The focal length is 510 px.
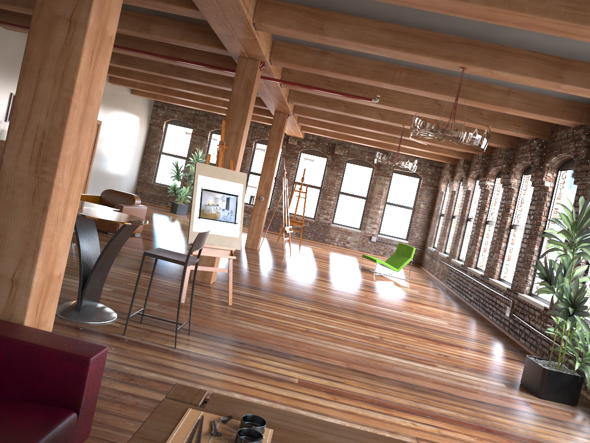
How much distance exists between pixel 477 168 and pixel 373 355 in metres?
7.08

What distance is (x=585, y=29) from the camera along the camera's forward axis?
12.4 feet

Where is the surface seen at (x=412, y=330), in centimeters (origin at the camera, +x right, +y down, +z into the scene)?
(158, 178, 686)

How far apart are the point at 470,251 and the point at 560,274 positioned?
18.3ft

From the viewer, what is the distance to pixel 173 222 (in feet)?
42.7

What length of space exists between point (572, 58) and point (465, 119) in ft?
4.27

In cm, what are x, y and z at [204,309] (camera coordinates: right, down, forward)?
(-99, 123, 561)

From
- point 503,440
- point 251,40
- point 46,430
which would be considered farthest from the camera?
point 251,40

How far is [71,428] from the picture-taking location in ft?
7.11

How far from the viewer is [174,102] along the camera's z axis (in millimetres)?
14383

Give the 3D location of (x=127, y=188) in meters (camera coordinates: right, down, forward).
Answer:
(-5.17, -0.29, 15.72)

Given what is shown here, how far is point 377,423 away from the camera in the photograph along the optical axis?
12.0 ft

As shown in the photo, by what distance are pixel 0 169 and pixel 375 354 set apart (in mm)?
4072

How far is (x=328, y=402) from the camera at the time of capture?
3.82 metres

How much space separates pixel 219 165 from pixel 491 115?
4534mm

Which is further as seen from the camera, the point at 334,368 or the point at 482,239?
the point at 482,239

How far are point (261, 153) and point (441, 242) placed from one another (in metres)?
6.20

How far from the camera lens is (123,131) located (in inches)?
573

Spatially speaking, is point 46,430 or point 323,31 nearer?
point 46,430

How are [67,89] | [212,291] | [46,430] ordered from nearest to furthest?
[46,430] < [67,89] < [212,291]

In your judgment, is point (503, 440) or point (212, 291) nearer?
point (503, 440)

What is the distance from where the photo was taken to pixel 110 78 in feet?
42.7

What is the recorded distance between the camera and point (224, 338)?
4.77 meters
